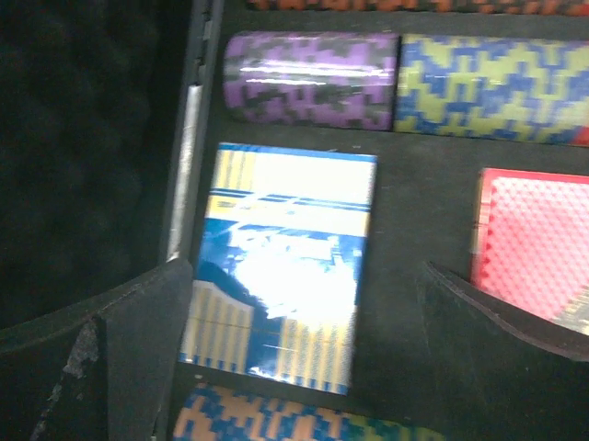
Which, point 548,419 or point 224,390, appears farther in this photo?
point 224,390

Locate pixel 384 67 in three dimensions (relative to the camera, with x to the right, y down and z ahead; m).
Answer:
(0.033, -0.057, 0.146)

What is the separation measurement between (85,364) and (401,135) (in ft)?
0.43

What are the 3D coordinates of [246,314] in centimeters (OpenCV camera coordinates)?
(-1.9, 3.8, 16.3)

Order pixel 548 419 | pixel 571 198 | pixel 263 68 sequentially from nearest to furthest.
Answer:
1. pixel 548 419
2. pixel 571 198
3. pixel 263 68

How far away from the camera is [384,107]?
15.1 centimetres

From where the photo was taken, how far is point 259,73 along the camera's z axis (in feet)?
0.52

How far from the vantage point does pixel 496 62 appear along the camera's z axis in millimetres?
137

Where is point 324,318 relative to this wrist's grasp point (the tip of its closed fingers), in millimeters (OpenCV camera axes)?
(9, 20, 6)

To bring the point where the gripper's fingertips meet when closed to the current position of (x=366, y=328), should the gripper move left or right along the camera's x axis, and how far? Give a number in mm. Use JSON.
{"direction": "right", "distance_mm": 27}

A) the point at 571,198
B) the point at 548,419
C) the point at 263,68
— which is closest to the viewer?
the point at 548,419

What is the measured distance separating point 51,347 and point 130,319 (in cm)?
3.1

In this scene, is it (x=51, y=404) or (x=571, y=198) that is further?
(x=571, y=198)

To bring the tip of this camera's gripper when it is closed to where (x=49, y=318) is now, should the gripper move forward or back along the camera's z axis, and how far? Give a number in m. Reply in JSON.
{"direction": "back", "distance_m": 0.056}

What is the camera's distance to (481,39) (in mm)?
143

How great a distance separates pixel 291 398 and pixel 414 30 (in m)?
0.16

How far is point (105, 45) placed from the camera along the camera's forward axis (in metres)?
0.16

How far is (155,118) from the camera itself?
7.03 inches

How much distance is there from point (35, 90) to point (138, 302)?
0.279ft

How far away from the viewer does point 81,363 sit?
3.37 inches

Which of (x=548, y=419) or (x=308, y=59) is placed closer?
(x=548, y=419)

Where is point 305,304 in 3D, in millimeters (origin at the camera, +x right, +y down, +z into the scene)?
(4, 33, 157)

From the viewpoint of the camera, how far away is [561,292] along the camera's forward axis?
0.448ft

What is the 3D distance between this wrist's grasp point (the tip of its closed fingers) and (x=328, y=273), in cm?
1.3

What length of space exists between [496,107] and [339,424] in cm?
13.4

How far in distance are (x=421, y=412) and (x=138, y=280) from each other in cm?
11.6

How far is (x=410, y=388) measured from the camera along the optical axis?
15.3 centimetres
